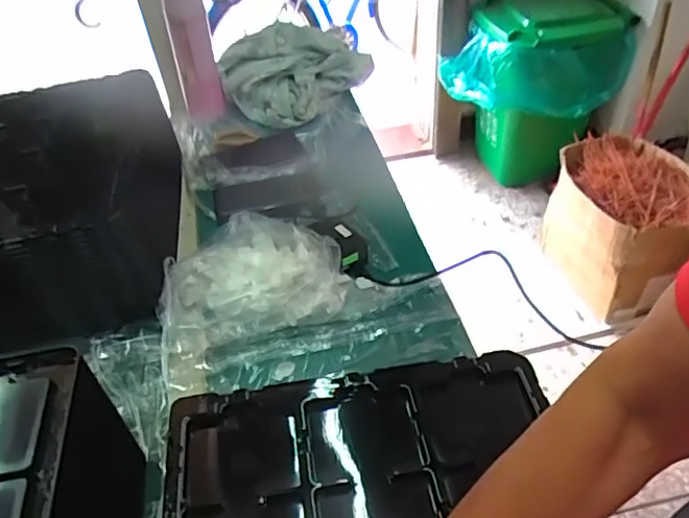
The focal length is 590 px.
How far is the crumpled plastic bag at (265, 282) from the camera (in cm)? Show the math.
Edges: (161, 300), (340, 254)
Real size ~ 22.4 cm
Apparent size = sqrt((340 - 161)**2 + (300 - 254)**2) = 185 px
Depth = focal length * real size / apparent size = 590 * 22.4 / 185 = 71.4 cm
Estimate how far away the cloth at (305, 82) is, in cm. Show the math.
Edges: (216, 65), (374, 65)
Real size ~ 27.7 cm
Apparent size = 374 - 216 = 158 px
Depth = focal length * real size / apparent size = 590 * 27.7 / 158 = 103.4 cm
